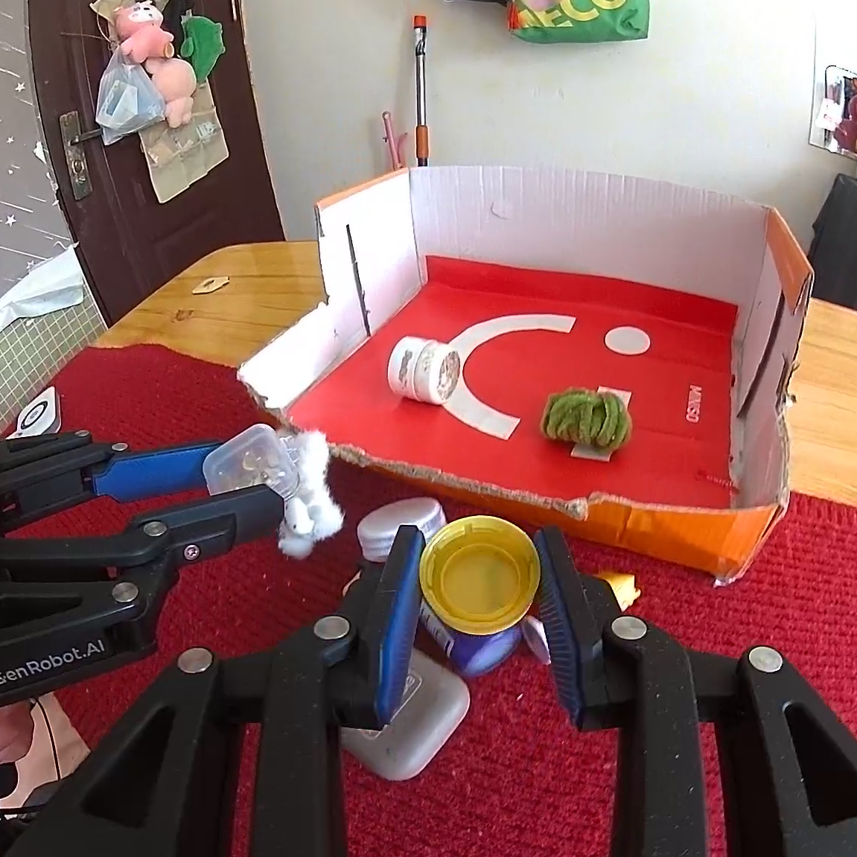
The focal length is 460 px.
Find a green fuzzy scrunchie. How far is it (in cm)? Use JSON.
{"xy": [584, 416], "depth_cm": 22.2}
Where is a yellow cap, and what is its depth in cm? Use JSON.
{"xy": [481, 571], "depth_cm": 11.9}
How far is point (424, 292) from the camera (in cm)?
38.2
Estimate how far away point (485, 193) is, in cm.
32.2
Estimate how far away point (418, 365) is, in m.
0.255
